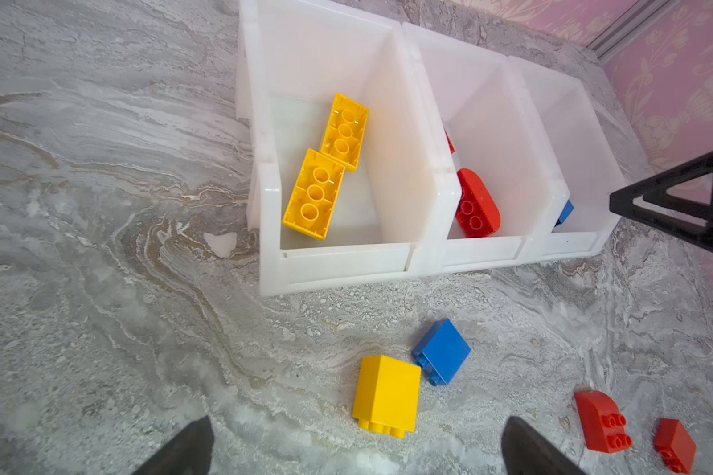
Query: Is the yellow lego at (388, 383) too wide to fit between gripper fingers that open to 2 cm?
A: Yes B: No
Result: A
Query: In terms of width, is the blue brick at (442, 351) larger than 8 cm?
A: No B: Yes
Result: A
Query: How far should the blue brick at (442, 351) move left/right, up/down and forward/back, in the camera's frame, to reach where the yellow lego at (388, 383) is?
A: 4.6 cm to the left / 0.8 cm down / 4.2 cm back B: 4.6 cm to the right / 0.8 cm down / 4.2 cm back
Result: A
